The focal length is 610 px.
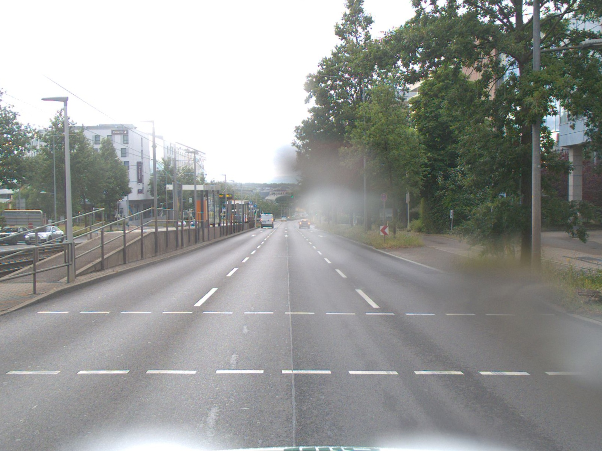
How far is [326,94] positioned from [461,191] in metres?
13.3

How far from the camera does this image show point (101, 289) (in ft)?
44.8

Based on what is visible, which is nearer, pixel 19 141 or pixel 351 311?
pixel 351 311

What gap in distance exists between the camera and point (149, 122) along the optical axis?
2413 cm

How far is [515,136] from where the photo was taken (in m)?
16.4

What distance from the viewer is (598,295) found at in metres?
11.2

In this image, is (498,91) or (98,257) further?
(98,257)

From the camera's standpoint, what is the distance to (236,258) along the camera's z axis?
25.3m

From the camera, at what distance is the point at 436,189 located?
160 feet

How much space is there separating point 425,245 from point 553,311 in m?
25.1

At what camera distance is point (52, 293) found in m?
12.1

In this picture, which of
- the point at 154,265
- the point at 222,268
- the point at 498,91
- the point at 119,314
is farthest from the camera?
the point at 154,265

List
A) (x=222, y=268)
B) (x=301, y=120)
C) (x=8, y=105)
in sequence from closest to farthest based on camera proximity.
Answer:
(x=222, y=268)
(x=301, y=120)
(x=8, y=105)

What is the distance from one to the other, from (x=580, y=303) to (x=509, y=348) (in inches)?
162

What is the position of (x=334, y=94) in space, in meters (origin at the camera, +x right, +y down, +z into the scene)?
(2.38, -8.95, 43.44)

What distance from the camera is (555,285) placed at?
41.1 ft

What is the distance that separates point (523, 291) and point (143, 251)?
13.9 metres

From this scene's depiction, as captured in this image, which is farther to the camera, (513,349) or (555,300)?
(555,300)

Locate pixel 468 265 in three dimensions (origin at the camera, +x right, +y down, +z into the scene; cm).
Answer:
(494, 114, 1791)

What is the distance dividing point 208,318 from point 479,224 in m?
9.18

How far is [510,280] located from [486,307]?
3.51 m

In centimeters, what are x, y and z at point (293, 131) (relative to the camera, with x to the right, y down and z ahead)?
(-56, -691, 4687)

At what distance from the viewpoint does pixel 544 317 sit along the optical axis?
398 inches
